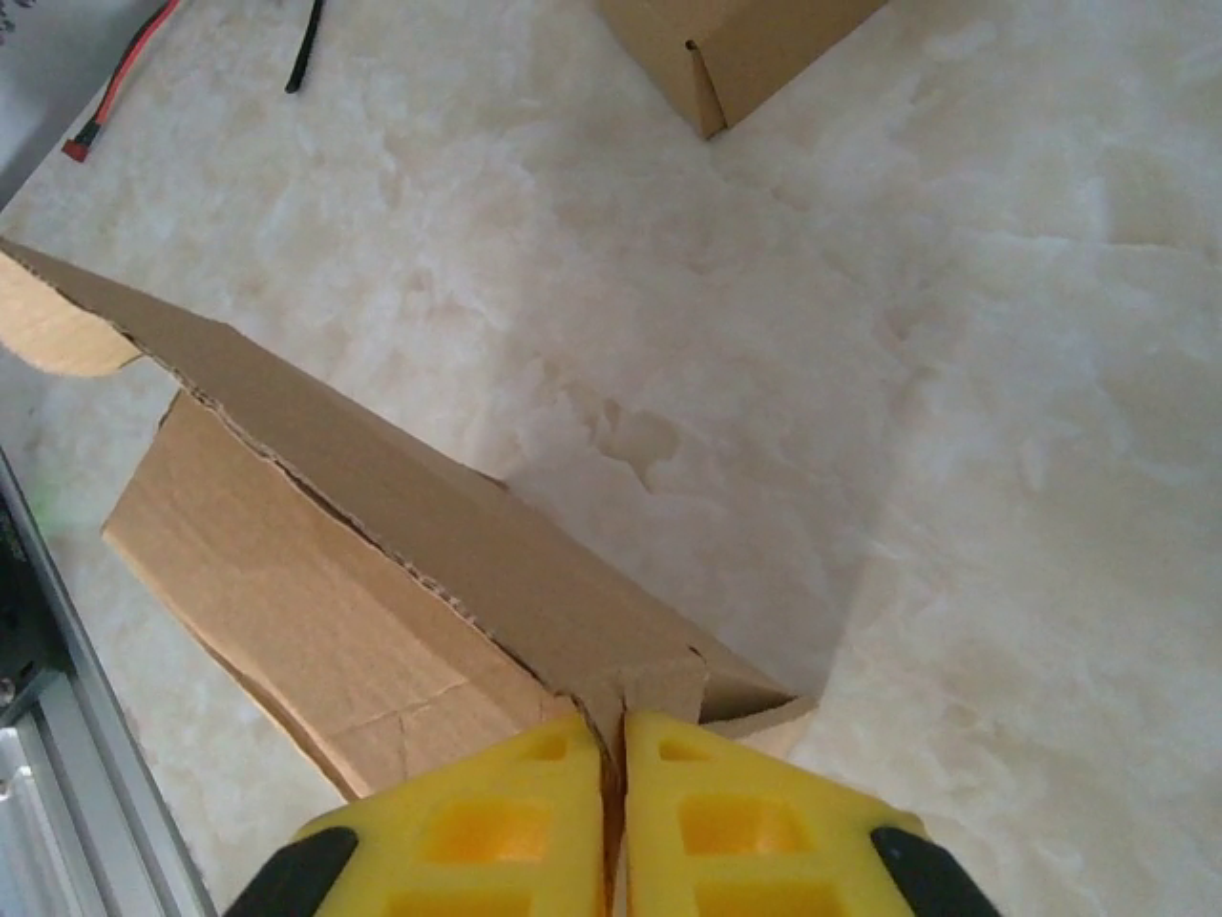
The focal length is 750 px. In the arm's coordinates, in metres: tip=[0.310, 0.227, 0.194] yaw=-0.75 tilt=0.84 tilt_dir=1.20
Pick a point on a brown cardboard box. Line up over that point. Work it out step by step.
Brown cardboard box: at (718, 56)
Spot straight below the gripper: (818, 726)
Gap right in the picture ≈ -0.009 m
Gap up in the picture ≈ 0.247 m
Picture right, in the arm's axes = (cos(yaw), sin(yaw)) = (cos(-0.75), sin(-0.75)) = (0.732, -0.682)
Picture up, in the arm's axes = (-sin(yaw), cos(yaw)) = (0.682, 0.732)
Move = gap right × picture right + gap up × picture up = -0.009 × (0.732, -0.682) + 0.247 × (0.682, 0.732) = (0.162, 0.187) m
Target = tip + move = (0.310, 0.227) + (0.162, 0.187) = (0.472, 0.414) m
Length of the move = √(0.162² + 0.187²) = 0.247 m
Lined up already (within 0.02 m)? 0.247 ≥ 0.02, so no
